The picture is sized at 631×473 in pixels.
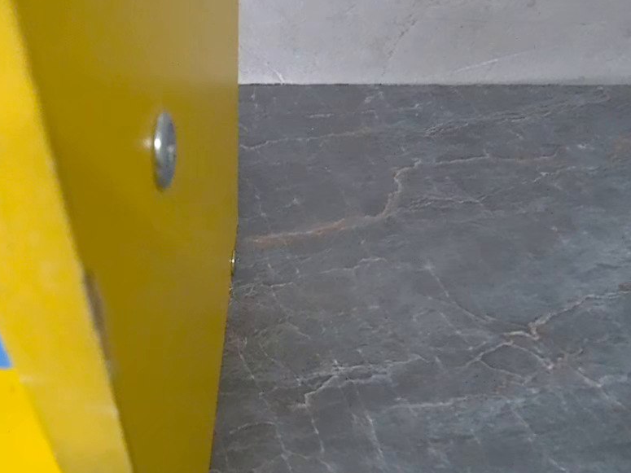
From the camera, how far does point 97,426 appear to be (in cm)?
6.4

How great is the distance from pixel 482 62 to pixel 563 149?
117 mm

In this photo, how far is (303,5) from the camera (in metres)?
0.426

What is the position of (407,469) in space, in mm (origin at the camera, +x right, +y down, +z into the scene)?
(32, 80, 201)

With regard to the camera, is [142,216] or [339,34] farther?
[339,34]

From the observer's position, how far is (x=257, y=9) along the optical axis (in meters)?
0.423

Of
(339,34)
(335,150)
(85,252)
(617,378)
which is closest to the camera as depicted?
(85,252)

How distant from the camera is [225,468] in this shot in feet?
0.625

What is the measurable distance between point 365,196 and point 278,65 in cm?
17.1

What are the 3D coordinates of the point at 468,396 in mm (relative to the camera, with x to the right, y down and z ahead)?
(59, 62, 229)

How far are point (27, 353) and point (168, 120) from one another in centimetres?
3.9

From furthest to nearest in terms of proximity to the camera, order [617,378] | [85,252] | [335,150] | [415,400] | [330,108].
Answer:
[330,108] > [335,150] > [617,378] > [415,400] > [85,252]

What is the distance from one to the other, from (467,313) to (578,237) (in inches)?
3.36

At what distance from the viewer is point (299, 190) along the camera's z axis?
12.79 inches

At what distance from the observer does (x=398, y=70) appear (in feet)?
1.516

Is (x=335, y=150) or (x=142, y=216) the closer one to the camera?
(x=142, y=216)

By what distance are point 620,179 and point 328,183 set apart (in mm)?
162

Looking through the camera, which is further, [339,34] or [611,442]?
[339,34]

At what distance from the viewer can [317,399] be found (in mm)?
219

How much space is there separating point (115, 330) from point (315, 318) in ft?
0.642

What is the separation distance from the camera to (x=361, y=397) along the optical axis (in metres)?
0.222

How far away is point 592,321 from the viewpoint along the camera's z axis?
26.8 centimetres

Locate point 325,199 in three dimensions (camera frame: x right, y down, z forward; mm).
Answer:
(2, -18, 320)
